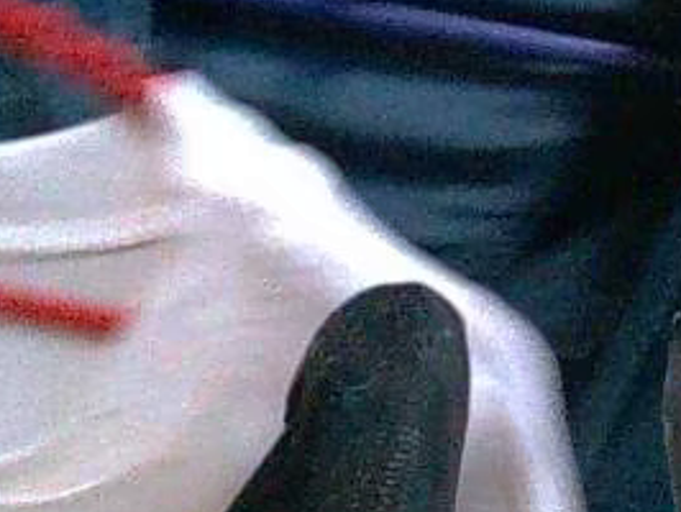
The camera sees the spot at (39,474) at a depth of 235 mm.
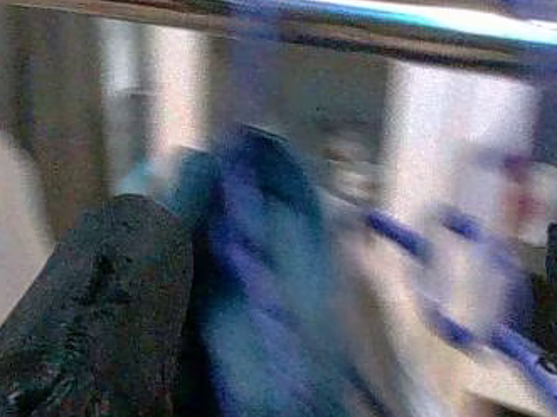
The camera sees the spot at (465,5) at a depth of 167 mm.
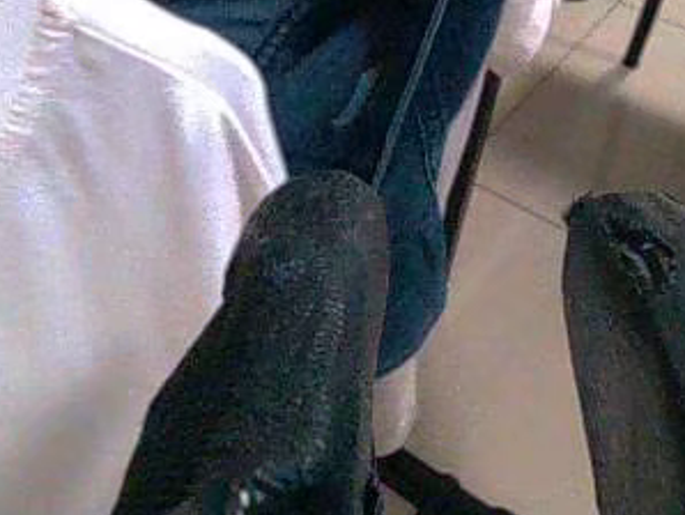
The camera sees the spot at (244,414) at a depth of 65 mm.
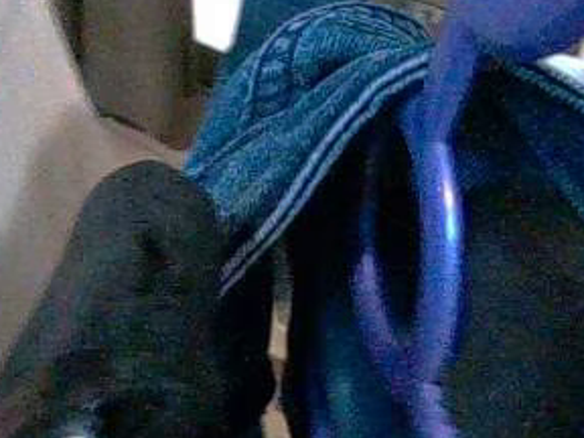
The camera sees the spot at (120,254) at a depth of 74 mm.
